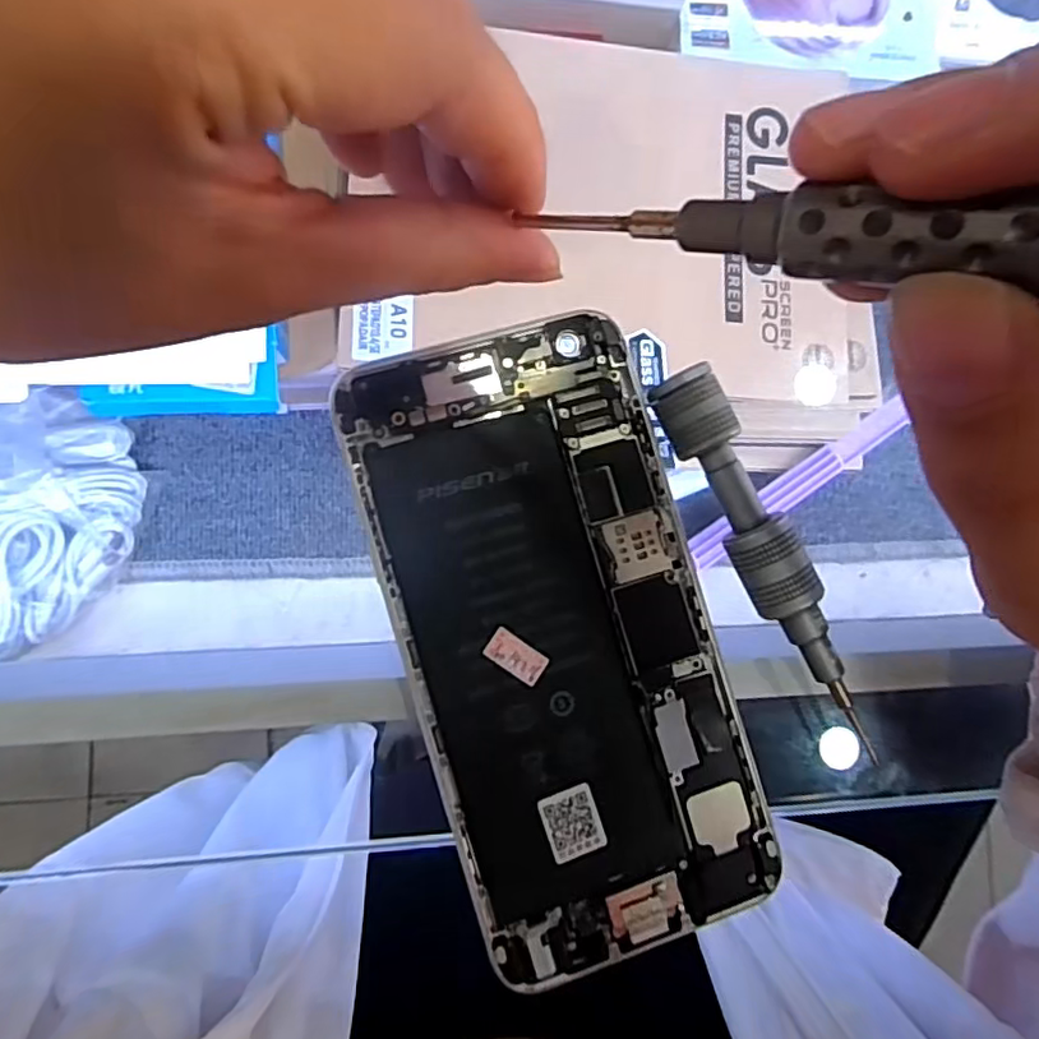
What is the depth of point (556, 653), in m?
0.176
